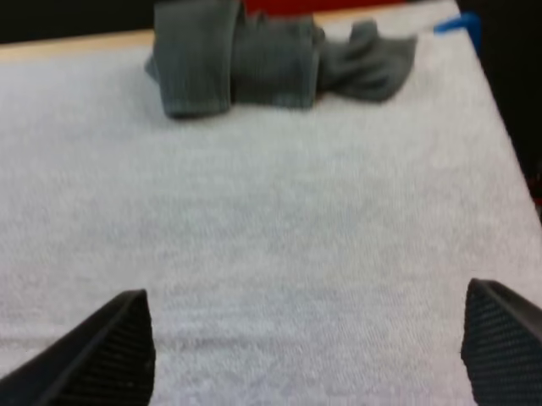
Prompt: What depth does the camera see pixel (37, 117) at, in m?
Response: About 0.604 metres.

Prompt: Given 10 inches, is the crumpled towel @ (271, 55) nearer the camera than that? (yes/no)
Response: No.

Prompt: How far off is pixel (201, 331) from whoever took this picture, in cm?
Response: About 36.4 centimetres.

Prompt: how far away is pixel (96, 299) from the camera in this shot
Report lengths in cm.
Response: About 40.0 centimetres.

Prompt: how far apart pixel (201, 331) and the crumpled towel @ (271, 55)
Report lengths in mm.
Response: About 283 millimetres.

